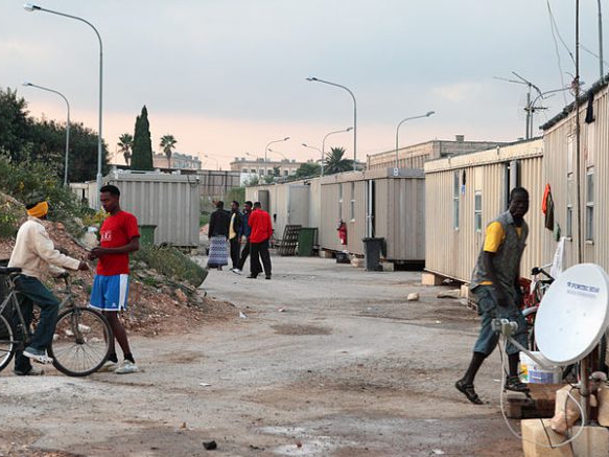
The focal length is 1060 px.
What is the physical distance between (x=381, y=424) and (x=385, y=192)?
20119 mm

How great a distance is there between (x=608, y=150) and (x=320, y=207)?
28077 millimetres

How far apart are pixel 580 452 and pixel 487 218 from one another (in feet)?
39.4

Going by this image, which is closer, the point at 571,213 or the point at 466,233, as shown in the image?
the point at 571,213

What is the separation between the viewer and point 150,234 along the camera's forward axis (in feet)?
98.7

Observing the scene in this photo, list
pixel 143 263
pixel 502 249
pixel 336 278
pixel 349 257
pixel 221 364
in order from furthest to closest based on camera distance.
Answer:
1. pixel 349 257
2. pixel 336 278
3. pixel 143 263
4. pixel 221 364
5. pixel 502 249

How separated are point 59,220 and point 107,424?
36.7ft

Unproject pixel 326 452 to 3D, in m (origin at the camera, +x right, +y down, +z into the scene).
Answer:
(0.15, 1.49, 7.06)

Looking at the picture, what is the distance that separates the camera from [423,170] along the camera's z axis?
27.3 m

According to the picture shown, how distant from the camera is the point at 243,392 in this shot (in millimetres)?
9551

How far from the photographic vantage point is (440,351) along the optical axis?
488 inches

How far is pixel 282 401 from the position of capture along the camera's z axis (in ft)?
29.8

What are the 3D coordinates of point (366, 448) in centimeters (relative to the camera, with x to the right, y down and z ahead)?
(42, 150, 722)

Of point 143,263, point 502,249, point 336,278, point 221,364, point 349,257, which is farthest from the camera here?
point 349,257

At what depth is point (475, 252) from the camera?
64.2ft

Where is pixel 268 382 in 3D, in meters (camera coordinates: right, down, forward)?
(-0.34, 1.48, 10.17)

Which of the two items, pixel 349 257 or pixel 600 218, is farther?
pixel 349 257

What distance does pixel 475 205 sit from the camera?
1965cm

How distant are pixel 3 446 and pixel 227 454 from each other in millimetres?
1485

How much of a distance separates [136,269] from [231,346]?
14.4ft

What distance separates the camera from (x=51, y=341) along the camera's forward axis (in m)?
10.0

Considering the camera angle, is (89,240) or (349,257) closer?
(89,240)

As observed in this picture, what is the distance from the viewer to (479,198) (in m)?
19.3
